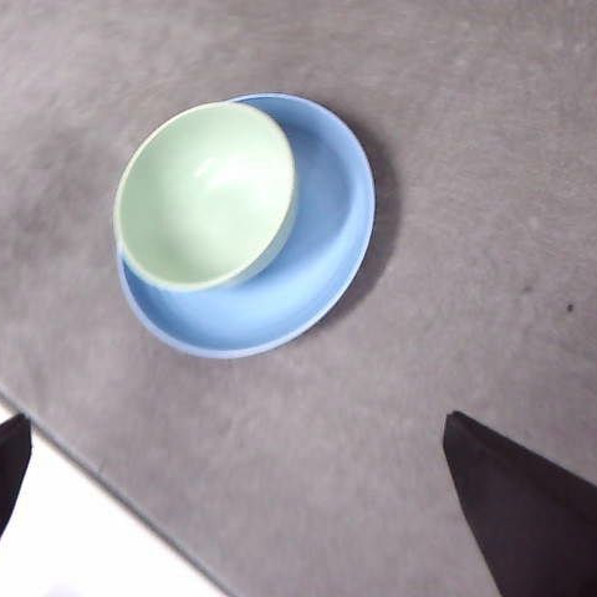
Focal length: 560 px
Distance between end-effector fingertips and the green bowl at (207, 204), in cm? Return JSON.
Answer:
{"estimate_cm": 32.3}
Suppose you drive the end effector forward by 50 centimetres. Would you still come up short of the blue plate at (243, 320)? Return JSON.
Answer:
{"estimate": false}
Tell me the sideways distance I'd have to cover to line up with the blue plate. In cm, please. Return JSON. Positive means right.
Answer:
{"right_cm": 0.3}
